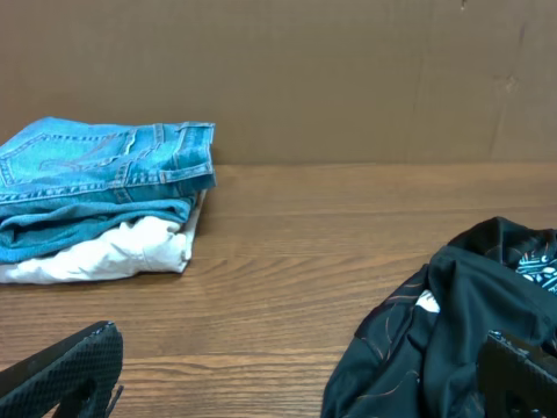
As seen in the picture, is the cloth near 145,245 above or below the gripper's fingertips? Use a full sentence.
The cloth near 145,245 appears above the gripper's fingertips in the picture.
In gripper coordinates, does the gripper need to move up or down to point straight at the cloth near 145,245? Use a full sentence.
For pointing at the cloth near 145,245, the required vertical shift in the gripper's frame is down.
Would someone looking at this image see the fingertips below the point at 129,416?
No.
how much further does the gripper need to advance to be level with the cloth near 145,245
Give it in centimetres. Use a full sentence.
The remaining forward travel before the fingers are even with the cloth near 145,245 is 22.9 cm.
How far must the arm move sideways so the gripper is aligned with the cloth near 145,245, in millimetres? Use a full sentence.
With respect to the gripper tips, the lateral displacement of the cloth near 145,245 is 147 mm left.
